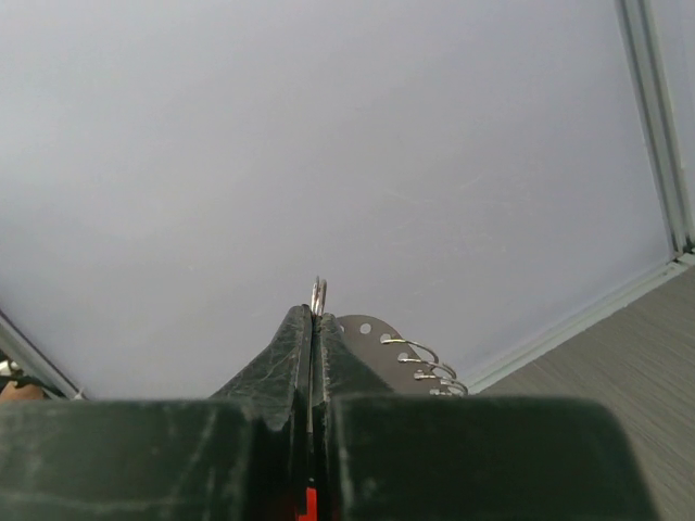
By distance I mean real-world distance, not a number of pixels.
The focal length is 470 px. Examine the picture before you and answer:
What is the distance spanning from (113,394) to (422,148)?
0.63 m

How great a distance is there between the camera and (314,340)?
0.12 meters

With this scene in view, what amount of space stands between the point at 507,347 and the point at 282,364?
0.86 metres

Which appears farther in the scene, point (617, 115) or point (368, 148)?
point (617, 115)

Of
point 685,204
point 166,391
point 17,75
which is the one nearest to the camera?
point 17,75

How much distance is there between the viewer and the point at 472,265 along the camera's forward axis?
807 millimetres

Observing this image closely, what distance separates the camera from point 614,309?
0.80 metres

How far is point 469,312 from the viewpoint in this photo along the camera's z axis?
0.84 metres

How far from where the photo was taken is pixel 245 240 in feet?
2.30

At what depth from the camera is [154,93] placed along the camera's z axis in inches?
23.86

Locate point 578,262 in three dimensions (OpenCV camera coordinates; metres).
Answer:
(0.409, 0.003, 0.855)

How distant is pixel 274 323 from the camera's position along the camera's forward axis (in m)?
0.76

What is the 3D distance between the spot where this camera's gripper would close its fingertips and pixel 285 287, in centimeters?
60.0

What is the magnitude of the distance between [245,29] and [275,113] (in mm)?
111

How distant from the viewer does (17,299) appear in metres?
0.65

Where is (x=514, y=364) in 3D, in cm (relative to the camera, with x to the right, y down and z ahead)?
(28.3, 17.7, 81.2)

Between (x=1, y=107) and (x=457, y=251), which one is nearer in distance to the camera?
(x=1, y=107)

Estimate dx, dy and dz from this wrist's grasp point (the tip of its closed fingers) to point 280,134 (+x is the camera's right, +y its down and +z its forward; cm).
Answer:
(-8.4, -19.9, 51.3)

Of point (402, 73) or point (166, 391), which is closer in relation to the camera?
point (402, 73)

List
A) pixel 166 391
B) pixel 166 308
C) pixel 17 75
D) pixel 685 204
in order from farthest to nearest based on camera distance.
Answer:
pixel 685 204 → pixel 166 391 → pixel 166 308 → pixel 17 75

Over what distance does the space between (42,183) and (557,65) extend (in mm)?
759

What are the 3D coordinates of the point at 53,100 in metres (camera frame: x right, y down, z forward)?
(-0.377, -0.206, 0.581)

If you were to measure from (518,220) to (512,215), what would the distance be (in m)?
0.02

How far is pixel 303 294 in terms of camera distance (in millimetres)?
753

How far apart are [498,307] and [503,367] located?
0.342 feet

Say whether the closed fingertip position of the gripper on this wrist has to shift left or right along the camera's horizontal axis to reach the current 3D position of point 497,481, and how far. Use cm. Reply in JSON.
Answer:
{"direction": "right", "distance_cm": 2.1}

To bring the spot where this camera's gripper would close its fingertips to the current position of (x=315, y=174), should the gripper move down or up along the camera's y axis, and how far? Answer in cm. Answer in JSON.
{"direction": "up", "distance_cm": 14.7}
